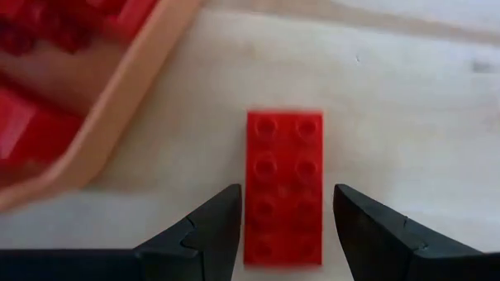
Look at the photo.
Distance, please: fingertips to the red eight-stud brick at pixel (284,190). Answer: about 0.6 cm
Point the gripper at the orange tray at pixel (124,107): going by the camera picture, up or down? Answer: up
How far to go forward till I'm level with the orange tray at pixel (124,107)? Answer: about 1.2 cm
how far left-right is the orange tray at pixel (124,107) relative to the hand Answer: 6.8 cm left
